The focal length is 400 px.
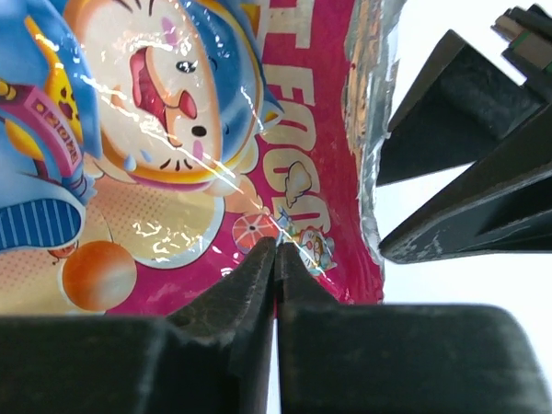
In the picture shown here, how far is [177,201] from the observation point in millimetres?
158

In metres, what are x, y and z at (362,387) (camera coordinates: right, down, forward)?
(0.007, 0.014, 0.031)

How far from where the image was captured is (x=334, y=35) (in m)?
0.141

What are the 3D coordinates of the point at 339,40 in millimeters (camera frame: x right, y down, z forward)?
(23, -60, 140)

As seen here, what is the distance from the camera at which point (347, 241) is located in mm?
181

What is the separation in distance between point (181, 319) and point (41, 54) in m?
0.104

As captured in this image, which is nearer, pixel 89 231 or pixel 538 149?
pixel 538 149

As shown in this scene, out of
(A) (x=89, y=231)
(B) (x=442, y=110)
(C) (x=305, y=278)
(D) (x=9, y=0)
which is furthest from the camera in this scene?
(B) (x=442, y=110)

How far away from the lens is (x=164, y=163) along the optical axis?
0.150 meters

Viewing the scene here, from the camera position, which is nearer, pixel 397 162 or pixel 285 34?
pixel 285 34

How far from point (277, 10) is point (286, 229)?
0.298ft

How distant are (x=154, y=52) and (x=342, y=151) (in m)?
0.080

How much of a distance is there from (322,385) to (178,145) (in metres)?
0.131

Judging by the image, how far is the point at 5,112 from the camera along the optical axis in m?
0.130

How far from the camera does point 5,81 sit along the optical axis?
126 millimetres

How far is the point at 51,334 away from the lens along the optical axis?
35mm

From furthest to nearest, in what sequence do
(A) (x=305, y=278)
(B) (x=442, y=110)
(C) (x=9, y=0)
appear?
(B) (x=442, y=110), (C) (x=9, y=0), (A) (x=305, y=278)

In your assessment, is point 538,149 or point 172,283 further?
point 172,283

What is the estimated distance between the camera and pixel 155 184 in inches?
6.02

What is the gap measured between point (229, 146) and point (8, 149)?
7.7 centimetres

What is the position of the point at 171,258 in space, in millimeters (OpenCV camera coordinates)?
(-43, 21, 164)

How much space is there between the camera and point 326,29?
0.143 m

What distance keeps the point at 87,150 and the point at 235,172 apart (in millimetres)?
55
